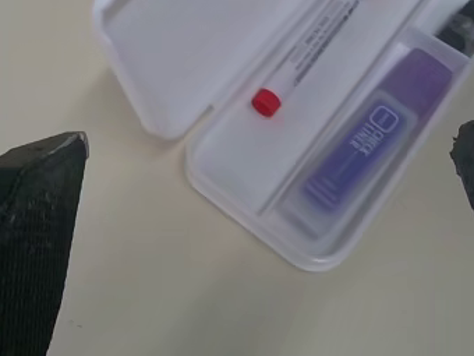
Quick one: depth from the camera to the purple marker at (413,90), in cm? 26 centimetres
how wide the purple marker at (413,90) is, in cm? 2 centimetres
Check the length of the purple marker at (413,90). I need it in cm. 11 centimetres
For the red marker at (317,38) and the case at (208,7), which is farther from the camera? The red marker
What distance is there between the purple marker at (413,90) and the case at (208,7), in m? 0.11 metres
